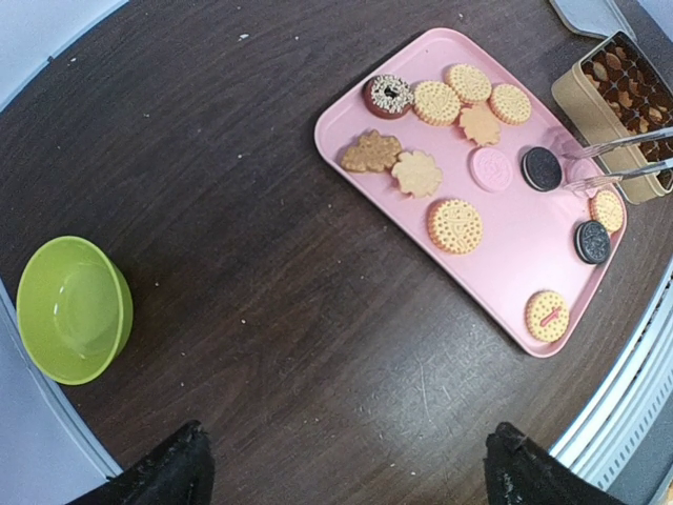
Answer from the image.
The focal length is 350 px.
Operator: To retreat from the pink tray at (524,257), should a gripper at the image's centre head right or left in the picture?
A. right
B. left
Robot: B.
Operator: Does a leftward nudge carry the pink tray at (524,257) away from the centre or toward the centre of the image?
A. away from the centre
B. toward the centre
Robot: B.
